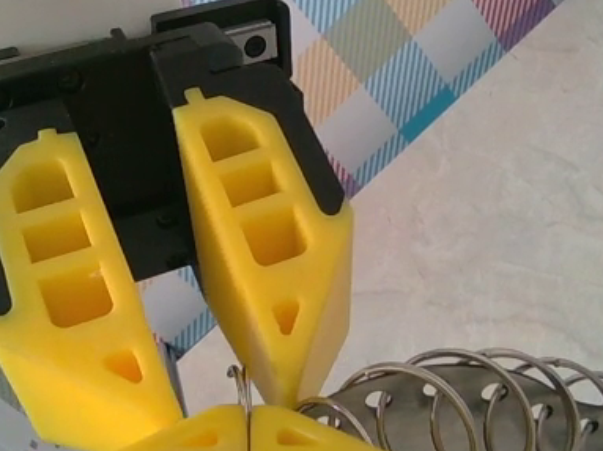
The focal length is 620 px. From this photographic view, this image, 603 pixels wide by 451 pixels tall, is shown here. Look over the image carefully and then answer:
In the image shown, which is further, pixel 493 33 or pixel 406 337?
pixel 493 33

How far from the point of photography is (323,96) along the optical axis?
0.790 metres

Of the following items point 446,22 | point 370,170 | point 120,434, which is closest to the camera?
point 120,434

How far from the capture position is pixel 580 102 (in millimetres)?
639

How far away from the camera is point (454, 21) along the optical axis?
80.7 centimetres

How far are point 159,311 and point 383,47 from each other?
1.508 feet

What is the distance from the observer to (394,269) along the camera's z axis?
65.7 cm

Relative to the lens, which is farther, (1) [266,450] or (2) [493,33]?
(2) [493,33]

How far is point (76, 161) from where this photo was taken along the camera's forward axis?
0.383 feet

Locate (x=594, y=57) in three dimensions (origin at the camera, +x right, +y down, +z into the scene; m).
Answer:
(0.303, -0.176, 0.669)

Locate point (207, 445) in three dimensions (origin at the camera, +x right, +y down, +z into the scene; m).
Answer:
(-0.012, 0.028, 0.080)

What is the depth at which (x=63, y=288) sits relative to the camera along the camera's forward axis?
0.338 feet

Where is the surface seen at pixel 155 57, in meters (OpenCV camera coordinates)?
(-0.033, -0.038, 0.135)

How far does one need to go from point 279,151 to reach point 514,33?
81.3 cm

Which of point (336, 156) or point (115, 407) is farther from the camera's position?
point (336, 156)

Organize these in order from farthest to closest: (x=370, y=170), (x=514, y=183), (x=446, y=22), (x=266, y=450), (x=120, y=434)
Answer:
(x=370, y=170), (x=446, y=22), (x=514, y=183), (x=120, y=434), (x=266, y=450)

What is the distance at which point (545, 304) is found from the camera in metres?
0.519

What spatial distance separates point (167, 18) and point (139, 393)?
0.098 metres

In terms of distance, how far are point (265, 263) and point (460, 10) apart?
770mm

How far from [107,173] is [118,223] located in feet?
0.050

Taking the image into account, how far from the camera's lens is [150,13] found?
0.487ft

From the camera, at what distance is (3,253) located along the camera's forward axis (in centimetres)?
10.3
